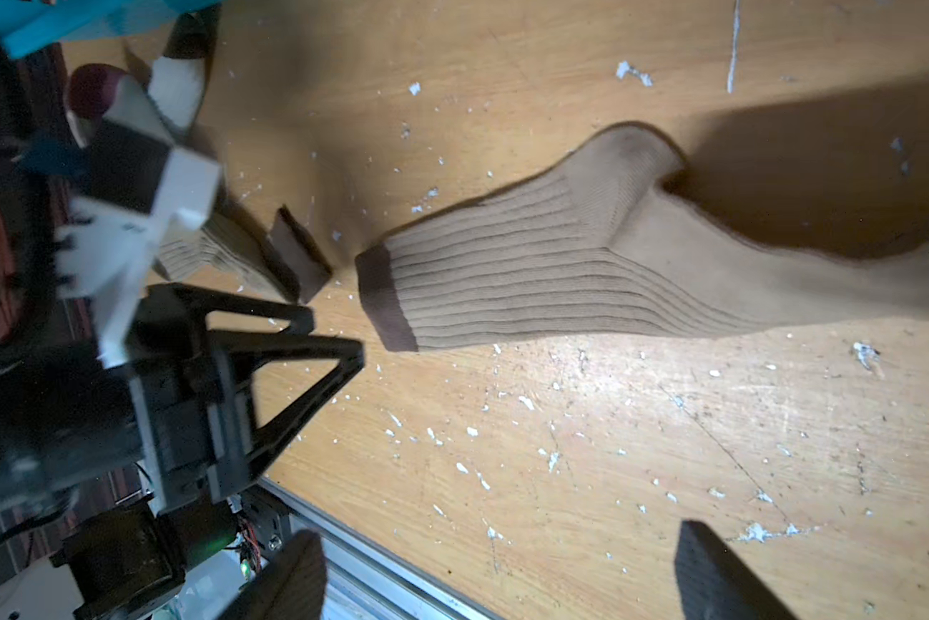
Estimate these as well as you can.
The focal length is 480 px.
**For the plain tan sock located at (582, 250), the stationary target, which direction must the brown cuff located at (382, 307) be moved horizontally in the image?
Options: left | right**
right

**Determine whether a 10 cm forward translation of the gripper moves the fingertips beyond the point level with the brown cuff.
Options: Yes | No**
No

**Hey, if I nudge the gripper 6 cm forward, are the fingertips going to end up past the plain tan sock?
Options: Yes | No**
No

